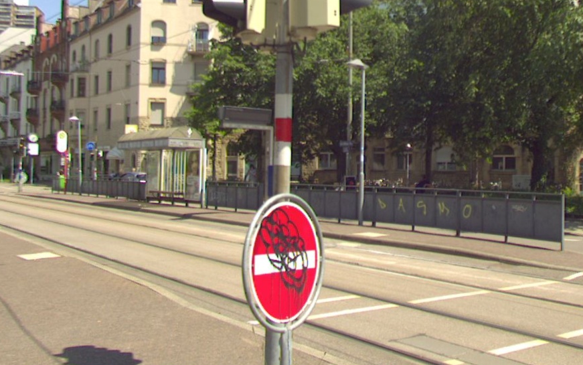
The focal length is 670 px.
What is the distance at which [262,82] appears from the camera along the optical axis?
36.8m

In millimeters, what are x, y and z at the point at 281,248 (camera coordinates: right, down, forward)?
(-210, 1503, 15957)

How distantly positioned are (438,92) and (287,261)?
1475 cm

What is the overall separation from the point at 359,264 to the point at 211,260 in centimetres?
288

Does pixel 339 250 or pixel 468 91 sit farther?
pixel 468 91

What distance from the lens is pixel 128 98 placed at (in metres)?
60.5

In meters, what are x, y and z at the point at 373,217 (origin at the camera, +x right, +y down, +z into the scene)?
(2.06, 0.86, 16.57)

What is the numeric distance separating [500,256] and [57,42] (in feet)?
256

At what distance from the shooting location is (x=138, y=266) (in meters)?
12.6

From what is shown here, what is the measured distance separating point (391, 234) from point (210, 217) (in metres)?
9.63

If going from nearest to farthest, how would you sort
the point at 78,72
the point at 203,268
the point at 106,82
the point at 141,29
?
the point at 203,268
the point at 141,29
the point at 106,82
the point at 78,72

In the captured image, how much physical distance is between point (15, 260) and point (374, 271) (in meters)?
6.23

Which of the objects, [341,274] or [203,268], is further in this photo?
[203,268]

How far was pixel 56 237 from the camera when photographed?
62.8ft

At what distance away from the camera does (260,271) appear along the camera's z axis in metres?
11.8

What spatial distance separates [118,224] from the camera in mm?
24840

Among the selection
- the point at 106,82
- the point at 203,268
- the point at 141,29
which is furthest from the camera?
the point at 106,82

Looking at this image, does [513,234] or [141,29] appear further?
[141,29]

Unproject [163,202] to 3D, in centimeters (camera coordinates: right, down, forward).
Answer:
(-506, 77, 2763)

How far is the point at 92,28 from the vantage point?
7133 centimetres

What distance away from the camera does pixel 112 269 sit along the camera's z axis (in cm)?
1217

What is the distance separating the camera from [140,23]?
192 feet

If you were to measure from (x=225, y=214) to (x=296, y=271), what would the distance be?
11.5 meters
